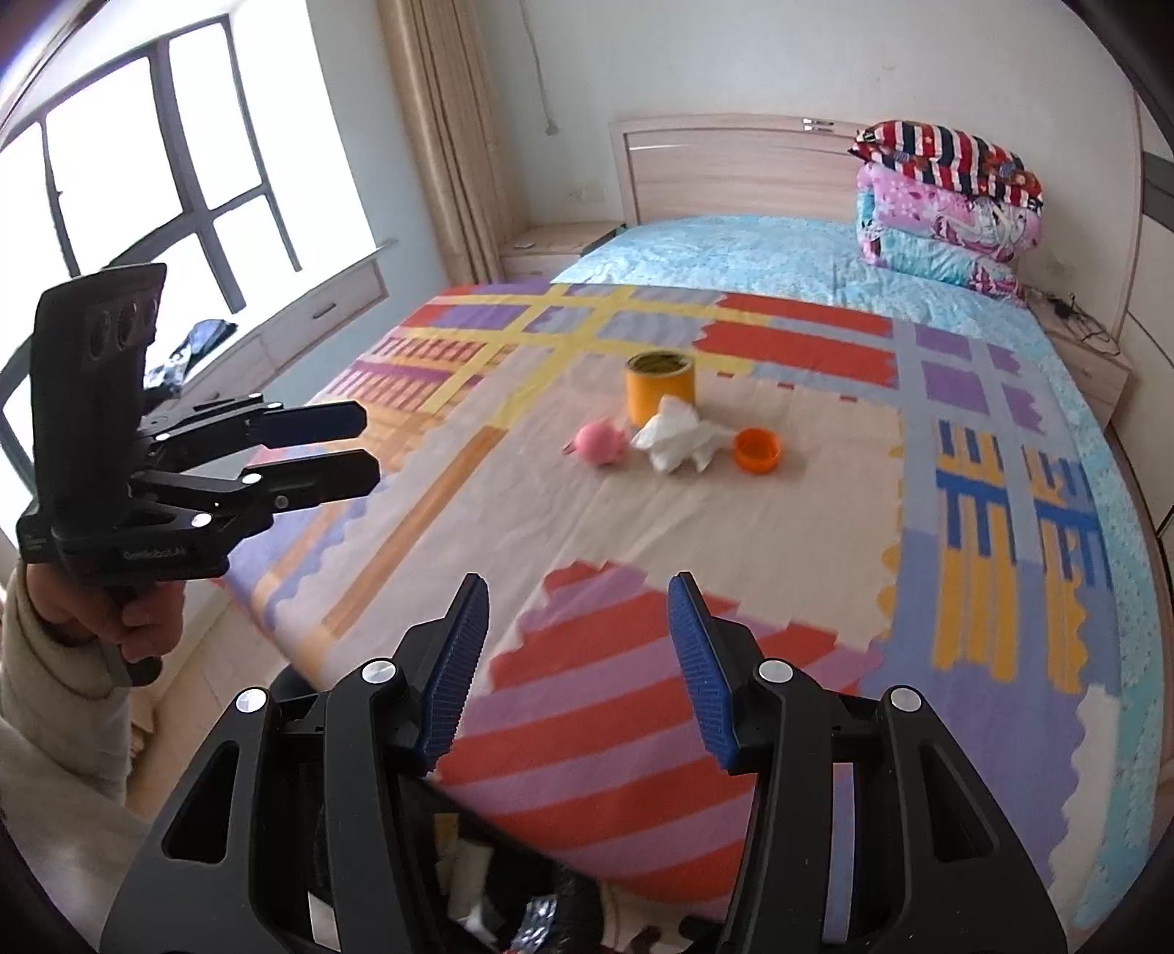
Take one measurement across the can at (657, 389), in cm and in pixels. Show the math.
True size ≈ 4.6 cm
Opposite edges: (625, 389), (695, 389)
Apparent size = 695 - 625 = 70 px
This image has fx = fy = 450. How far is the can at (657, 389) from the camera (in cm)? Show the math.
Depth = focal length * true size / apparent size = 450 * 4.6 / 70 = 29.6 cm
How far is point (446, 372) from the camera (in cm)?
43.1
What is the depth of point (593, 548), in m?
0.252
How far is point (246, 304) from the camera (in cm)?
156.5
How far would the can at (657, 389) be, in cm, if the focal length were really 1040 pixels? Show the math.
Depth = focal length * true size / apparent size = 1040 * 4.6 / 70 = 68.3 cm
